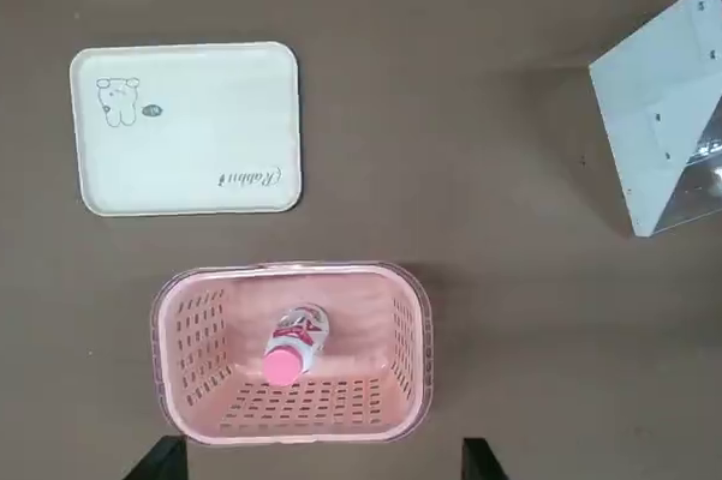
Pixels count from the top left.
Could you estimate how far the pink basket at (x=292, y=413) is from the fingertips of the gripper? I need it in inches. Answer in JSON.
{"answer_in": 17}
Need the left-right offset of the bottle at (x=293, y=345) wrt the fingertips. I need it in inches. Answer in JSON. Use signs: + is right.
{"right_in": -2}
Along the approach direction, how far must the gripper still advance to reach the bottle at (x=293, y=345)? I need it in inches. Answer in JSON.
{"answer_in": 12}
